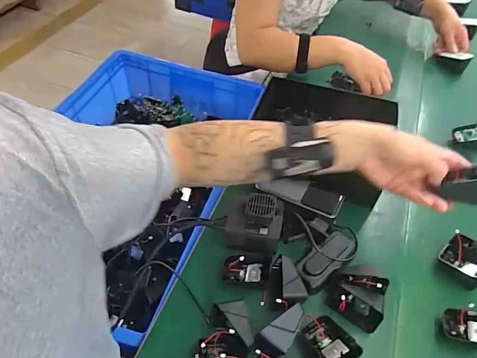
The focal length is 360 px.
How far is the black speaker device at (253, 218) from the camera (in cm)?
51.3
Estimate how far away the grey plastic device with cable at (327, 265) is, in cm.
50.0
